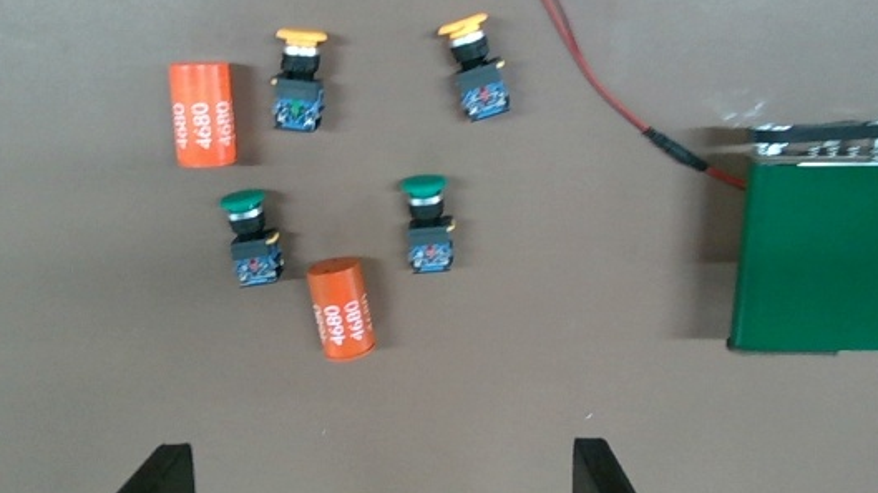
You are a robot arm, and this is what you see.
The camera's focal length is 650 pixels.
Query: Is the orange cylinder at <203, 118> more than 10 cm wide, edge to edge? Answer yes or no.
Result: No
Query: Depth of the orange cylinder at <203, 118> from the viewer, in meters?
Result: Around 0.502 m
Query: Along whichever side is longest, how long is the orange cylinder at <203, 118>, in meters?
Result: Around 0.079 m
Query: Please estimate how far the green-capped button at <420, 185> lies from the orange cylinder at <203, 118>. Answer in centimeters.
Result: Around 17.9 cm
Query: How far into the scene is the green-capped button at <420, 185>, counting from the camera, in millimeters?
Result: Around 524 mm
